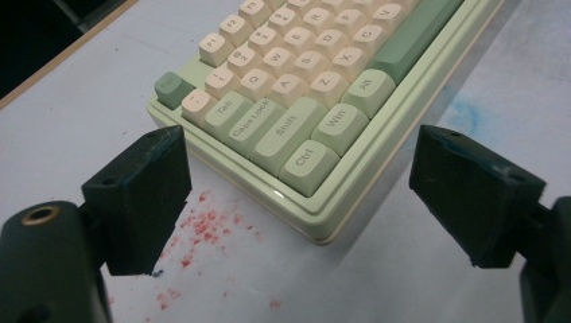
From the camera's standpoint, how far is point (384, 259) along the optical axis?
0.393 ft

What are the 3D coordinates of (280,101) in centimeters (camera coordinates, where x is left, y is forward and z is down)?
(0.3, 15.0, -3.1)

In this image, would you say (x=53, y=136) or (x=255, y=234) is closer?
(x=255, y=234)

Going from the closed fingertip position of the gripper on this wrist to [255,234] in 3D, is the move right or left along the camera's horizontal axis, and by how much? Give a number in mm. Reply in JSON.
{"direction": "left", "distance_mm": 20}

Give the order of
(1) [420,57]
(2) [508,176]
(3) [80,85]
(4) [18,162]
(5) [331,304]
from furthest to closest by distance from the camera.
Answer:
(3) [80,85] > (4) [18,162] > (1) [420,57] > (5) [331,304] > (2) [508,176]

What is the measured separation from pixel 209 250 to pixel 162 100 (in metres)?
0.093

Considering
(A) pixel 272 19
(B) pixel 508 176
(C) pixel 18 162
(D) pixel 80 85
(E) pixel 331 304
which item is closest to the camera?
(B) pixel 508 176

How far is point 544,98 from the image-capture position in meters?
0.135

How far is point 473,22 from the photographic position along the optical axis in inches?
5.91

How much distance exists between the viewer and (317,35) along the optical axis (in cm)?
17.0

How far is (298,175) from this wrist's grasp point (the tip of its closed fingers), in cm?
1.6

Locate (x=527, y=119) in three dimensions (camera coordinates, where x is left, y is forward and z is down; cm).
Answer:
(-11.0, 13.2, -2.0)

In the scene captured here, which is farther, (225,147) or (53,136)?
(53,136)

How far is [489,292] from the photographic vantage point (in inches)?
4.06

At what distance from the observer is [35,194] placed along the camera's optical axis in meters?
0.218

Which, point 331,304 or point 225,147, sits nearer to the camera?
point 331,304

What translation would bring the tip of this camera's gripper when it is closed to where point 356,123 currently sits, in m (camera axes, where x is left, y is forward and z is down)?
(-0.026, 0.021, -0.012)

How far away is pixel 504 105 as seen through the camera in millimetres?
139

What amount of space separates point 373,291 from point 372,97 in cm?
8.2

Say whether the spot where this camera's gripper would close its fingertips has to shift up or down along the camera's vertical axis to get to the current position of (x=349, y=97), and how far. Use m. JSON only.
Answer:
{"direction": "up", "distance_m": 0.025}

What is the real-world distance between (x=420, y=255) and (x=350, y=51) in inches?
3.98

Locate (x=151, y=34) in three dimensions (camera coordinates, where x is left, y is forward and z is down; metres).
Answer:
(0.143, 0.309, -0.136)

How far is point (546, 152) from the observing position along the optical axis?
0.401 ft

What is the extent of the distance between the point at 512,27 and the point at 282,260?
0.179 m

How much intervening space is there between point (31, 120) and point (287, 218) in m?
0.303

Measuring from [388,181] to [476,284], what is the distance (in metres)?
0.052

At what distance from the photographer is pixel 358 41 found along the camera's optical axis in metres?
0.152
